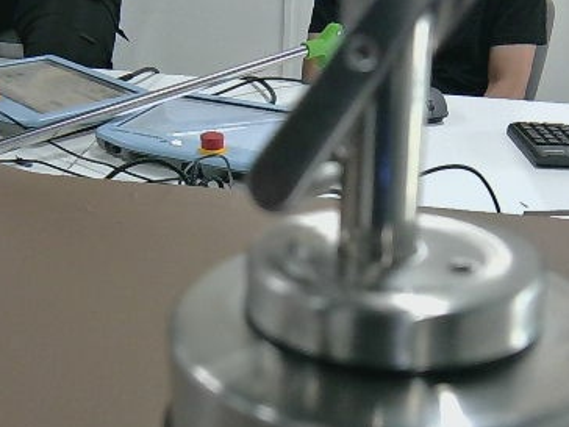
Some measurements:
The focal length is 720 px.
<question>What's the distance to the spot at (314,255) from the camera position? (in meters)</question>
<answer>0.189 meters.</answer>
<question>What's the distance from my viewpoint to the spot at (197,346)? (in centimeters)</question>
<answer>18.4 centimeters.</answer>
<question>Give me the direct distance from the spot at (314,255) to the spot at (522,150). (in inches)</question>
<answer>35.4 inches.</answer>
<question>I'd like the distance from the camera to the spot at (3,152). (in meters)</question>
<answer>0.895 meters.</answer>
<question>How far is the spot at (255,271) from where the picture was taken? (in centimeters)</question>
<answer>18.6 centimeters.</answer>
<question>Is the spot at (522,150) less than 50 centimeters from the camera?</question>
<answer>No.</answer>
